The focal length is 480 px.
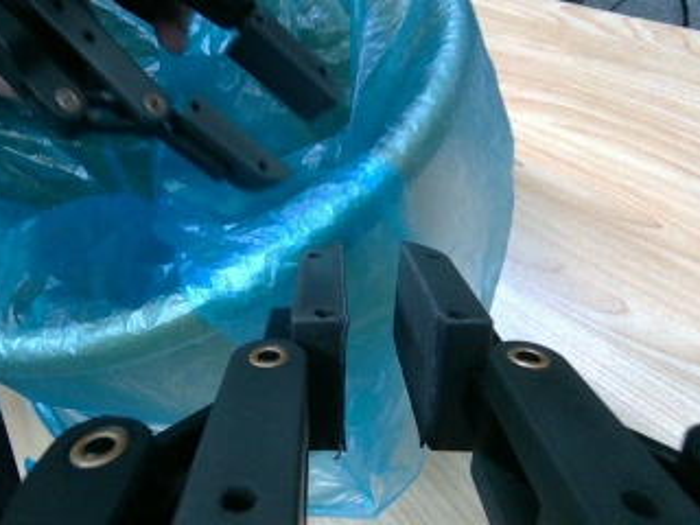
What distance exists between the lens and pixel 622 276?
0.962ft

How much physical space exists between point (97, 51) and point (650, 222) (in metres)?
0.32

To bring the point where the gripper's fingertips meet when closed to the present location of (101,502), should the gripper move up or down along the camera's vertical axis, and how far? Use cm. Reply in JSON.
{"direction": "down", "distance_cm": 1.9}

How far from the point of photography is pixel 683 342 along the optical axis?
10.40 inches

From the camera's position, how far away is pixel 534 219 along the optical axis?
13.00 inches

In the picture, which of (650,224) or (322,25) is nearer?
(322,25)

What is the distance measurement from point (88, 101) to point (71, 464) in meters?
0.11

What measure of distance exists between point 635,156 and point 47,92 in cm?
35.5

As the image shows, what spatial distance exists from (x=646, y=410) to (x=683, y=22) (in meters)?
1.46

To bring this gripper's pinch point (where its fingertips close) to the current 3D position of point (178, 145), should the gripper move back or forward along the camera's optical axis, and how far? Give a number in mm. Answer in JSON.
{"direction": "forward", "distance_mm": 35}

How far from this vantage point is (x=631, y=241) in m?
0.30

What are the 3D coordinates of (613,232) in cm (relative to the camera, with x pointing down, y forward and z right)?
(-1.9, 31.1, 16.7)

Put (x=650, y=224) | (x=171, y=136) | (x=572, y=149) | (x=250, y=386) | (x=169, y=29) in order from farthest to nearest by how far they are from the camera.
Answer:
(x=572, y=149)
(x=650, y=224)
(x=169, y=29)
(x=171, y=136)
(x=250, y=386)

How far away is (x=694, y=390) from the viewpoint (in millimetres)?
250

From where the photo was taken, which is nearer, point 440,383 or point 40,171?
point 440,383

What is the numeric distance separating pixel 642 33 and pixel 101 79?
0.44m

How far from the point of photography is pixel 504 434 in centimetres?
7.0

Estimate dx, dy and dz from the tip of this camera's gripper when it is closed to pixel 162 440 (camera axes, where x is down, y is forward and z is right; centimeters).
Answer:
(1.8, -5.0, -2.8)

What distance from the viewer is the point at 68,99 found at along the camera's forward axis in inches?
4.84

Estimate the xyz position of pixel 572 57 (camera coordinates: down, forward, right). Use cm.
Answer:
(-17.4, 41.3, 18.8)

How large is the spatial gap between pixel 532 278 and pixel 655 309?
6.6 centimetres

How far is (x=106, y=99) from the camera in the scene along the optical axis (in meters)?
0.13

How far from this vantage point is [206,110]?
0.463ft

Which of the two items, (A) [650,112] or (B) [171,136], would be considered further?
(A) [650,112]

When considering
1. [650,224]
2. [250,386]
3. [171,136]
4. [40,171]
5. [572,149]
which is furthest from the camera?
[572,149]

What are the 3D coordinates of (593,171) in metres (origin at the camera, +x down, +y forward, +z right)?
(-0.064, 0.341, 0.170)

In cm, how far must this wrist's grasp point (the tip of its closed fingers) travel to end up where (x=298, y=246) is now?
1.8
